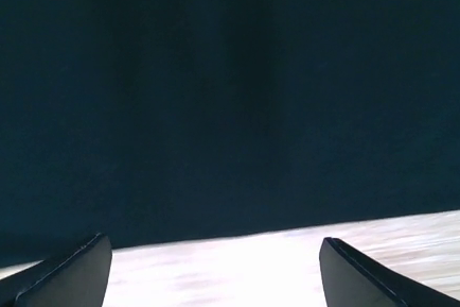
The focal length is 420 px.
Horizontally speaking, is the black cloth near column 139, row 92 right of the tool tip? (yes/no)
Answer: No
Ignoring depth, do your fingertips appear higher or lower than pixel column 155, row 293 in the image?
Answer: Higher
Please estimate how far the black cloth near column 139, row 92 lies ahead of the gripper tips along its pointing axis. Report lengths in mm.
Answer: 80
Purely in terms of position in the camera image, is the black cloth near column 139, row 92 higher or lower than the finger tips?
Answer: Higher
